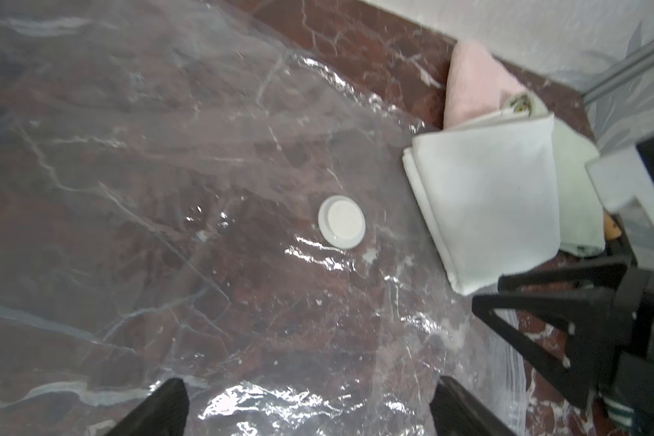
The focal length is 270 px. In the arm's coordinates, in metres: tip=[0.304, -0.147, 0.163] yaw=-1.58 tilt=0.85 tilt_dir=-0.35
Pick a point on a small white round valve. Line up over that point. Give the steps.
Small white round valve: at (341, 217)
Going straight down, the gripper lands at: (246, 357)
Error right in the picture ≈ 0.085 m
Error up in the picture ≈ 0.124 m
Picture right, in the arm's axes = (cos(yaw), sin(yaw)) = (cos(-1.58), sin(-1.58)) = (-0.009, -1.000)
Picture up, in the arm's axes = (-sin(yaw), cos(yaw)) = (1.000, -0.009)
Move = error right · picture right + error up · picture up = 0.085 · (-0.009, -1.000) + 0.124 · (1.000, -0.009) = (0.123, -0.086) m
Target = tip + move = (0.304, -0.147) + (0.123, -0.086) = (0.427, -0.233) m
Distance to move = √(0.123² + (-0.086)²) = 0.150 m
Lined up before the move (within 0.02 m)? 0.150 ≥ 0.02, so no
